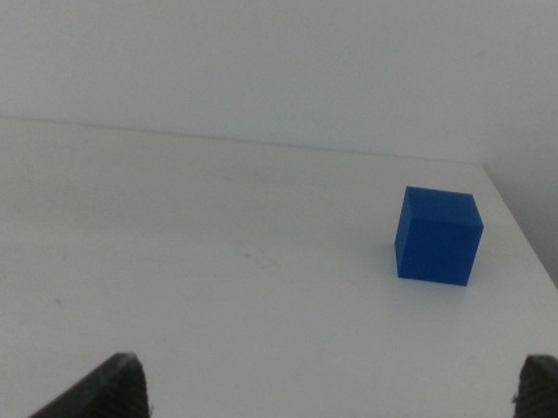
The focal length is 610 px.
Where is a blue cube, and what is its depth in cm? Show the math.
Location: (438, 234)
Opposite edges: (432, 282), (445, 191)
Apparent span = √((445 − 432)² + (282 − 191)²) = 92 px
Actual span ≈ 7.0 cm
Depth = focal length × actual span / apparent span = 610 × 7.0 / 92 = 46.4 cm
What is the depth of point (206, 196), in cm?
52.8
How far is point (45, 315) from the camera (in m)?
0.37
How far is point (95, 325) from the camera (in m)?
0.37
